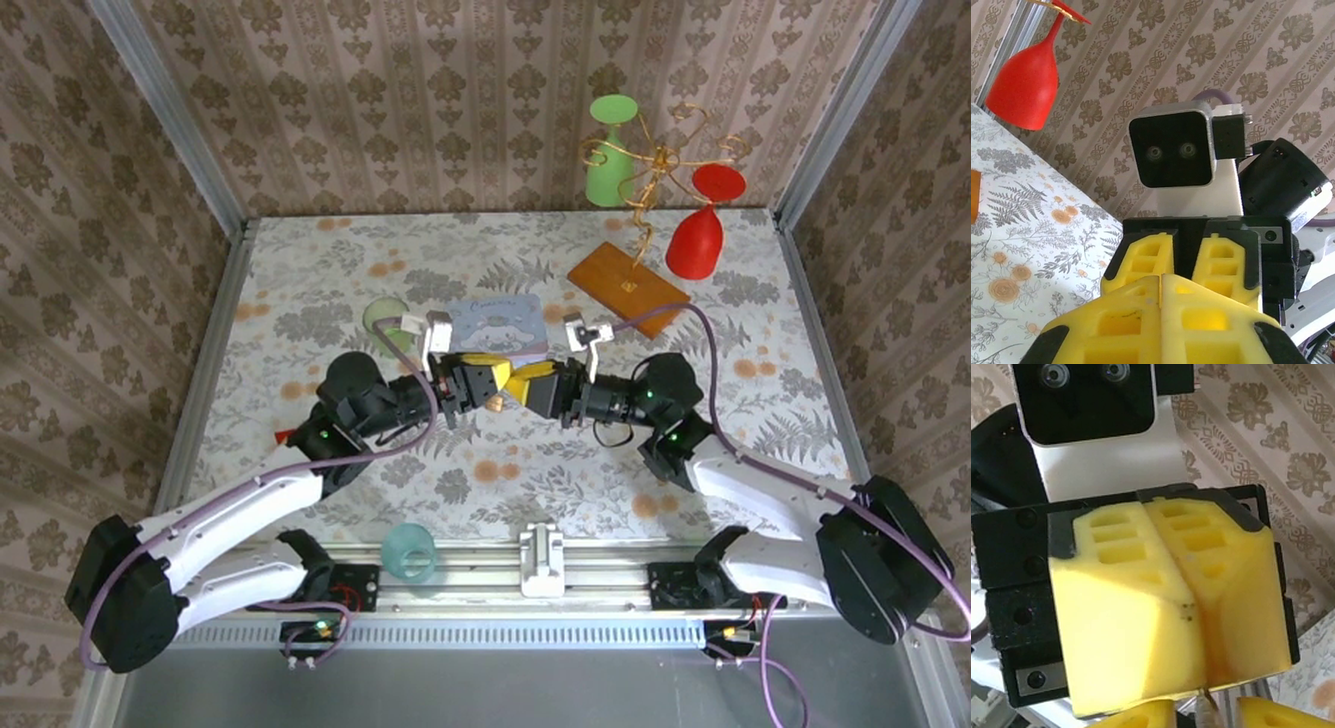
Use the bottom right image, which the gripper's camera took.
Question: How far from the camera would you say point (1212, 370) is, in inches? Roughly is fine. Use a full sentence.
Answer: In camera coordinates, point (1212, 370) has a depth of 26 in.

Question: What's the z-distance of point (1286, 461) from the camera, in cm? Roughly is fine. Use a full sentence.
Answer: Looking through the camera, point (1286, 461) is about 68 cm away.

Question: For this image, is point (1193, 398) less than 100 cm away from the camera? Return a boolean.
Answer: true

